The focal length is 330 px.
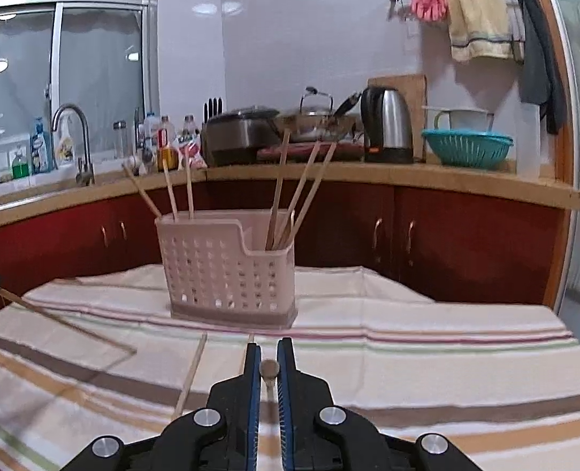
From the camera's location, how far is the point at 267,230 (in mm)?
439

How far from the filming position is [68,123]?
1233 mm

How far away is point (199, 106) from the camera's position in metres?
1.730

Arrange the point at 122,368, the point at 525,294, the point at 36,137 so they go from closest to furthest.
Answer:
the point at 122,368, the point at 525,294, the point at 36,137

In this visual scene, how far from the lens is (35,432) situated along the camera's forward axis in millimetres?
203

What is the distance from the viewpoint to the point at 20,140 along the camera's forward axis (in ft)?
3.713

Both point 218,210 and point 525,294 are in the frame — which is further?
point 218,210

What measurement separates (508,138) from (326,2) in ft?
3.426

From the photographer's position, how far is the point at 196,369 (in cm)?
33.1

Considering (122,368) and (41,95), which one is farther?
(41,95)

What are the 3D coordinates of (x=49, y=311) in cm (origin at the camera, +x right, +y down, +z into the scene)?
(-43.5, 12.7, 46.6)

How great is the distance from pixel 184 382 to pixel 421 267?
0.575 metres

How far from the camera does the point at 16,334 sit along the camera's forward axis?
0.381 metres

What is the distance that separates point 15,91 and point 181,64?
92.2 cm

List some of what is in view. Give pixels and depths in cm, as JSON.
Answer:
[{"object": "pink perforated utensil basket", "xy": [223, 269], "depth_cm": 40.6}, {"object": "red-fronted kitchen counter", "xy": [479, 184], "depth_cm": 56.4}, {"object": "kettle", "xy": [388, 124], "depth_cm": 84.4}, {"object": "sink tap", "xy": [86, 145], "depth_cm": 117.7}]

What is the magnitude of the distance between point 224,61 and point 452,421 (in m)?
2.076

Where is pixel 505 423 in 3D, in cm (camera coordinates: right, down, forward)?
(20.3, 16.3, 21.5)

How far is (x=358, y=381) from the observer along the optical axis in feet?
0.992
